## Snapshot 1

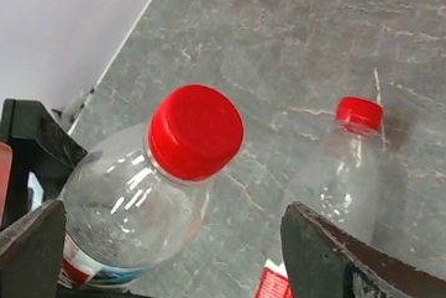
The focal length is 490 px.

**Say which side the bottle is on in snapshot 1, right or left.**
left

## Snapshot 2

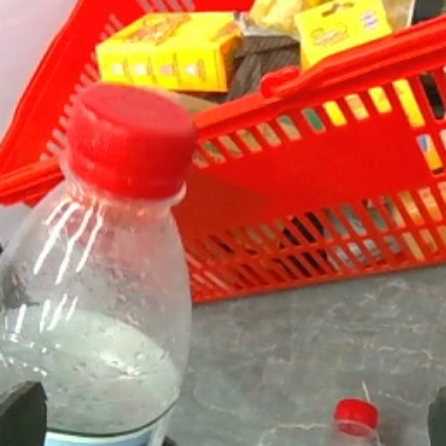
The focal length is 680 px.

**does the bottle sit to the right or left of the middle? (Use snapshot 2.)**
left

